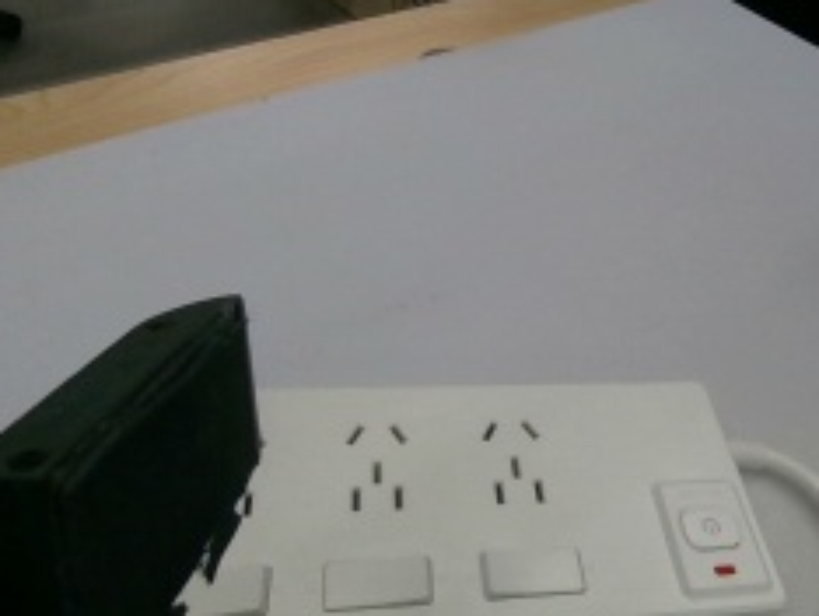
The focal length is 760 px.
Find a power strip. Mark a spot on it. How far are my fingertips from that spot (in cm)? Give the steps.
Where the fingertips would meet: at (576, 330), depth ~ 11.4 cm
Power strip: at (491, 526), depth ~ 22.8 cm
Forward = object depth - fingertip depth = 22.8 - 11.4 = 11.4 cm
Right of the fingertips ~ -1.6 cm
Down from the fingertips ~ 6.7 cm
Straight-line distance = sqrt(forward**2 + right**2 + down**2) = sqrt(11.4**2 + (-1.6)**2 + 6.7**2) = 13.3 cm
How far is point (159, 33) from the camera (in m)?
1.681
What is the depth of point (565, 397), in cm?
26.9
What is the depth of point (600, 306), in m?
0.340
